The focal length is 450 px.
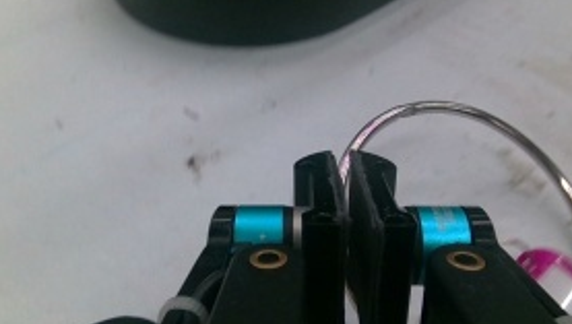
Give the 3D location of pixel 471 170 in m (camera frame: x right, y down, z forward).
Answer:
(0.067, 0.003, 0.158)

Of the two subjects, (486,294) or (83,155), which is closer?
(486,294)

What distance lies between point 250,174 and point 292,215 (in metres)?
0.08

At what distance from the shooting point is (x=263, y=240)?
8.2cm

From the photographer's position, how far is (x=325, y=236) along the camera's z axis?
0.262 ft

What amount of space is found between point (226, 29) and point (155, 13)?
0.109ft

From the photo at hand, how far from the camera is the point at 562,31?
0.21m

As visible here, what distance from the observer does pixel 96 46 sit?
0.21 metres

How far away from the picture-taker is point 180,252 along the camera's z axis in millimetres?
139

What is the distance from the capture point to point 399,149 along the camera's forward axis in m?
0.17

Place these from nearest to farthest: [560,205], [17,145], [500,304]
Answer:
[500,304]
[560,205]
[17,145]

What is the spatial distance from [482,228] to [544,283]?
1.71 inches

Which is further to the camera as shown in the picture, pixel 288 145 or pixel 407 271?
pixel 288 145

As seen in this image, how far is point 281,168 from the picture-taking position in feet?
0.53

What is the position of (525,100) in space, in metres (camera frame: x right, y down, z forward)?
(0.098, -0.025, 0.181)

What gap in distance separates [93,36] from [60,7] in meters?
0.03

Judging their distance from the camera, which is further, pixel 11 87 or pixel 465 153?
pixel 11 87

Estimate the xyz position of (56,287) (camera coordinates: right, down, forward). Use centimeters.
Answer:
(-6.7, 3.7, 13.2)

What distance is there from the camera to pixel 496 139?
6.59 inches

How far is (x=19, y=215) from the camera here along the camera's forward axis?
148 millimetres

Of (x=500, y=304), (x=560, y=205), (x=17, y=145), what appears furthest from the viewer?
(x=17, y=145)

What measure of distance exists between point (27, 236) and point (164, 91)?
2.96 inches

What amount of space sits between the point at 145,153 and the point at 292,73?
70mm
